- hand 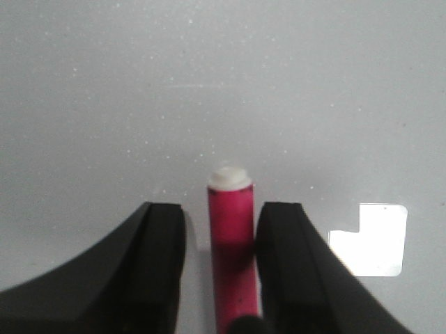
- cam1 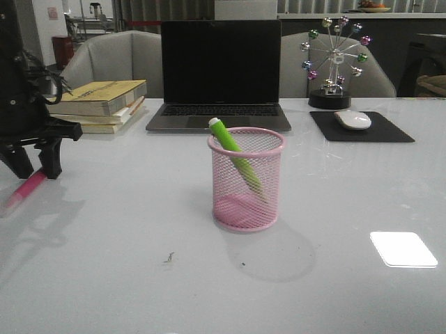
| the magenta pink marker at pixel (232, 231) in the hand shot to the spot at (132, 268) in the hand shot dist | 39mm |
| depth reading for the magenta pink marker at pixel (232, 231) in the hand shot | 111mm |
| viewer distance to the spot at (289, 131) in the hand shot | 121mm |
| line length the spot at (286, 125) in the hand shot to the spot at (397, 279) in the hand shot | 71mm |
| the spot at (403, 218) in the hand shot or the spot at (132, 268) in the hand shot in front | the spot at (132, 268) in the hand shot |
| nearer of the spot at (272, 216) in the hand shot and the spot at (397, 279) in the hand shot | the spot at (272, 216) in the hand shot |
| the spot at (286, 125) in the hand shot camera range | 121mm |
